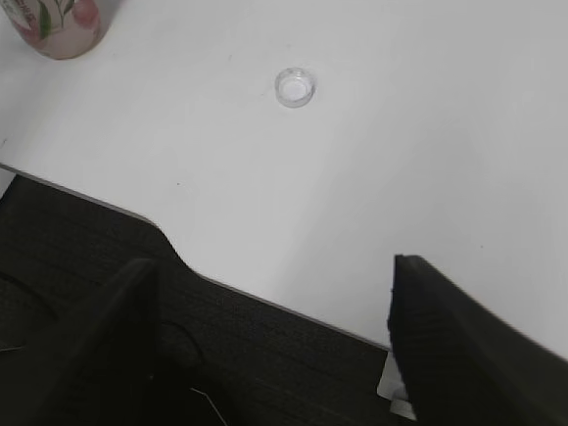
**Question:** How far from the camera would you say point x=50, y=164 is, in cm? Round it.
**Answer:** 36 cm

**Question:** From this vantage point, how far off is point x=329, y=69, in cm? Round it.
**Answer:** 38 cm

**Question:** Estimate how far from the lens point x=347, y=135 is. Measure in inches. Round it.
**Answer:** 14 in

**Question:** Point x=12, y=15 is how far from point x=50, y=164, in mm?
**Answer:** 108 mm

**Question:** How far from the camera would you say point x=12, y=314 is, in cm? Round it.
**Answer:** 110 cm

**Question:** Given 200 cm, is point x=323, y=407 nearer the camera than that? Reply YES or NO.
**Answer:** YES

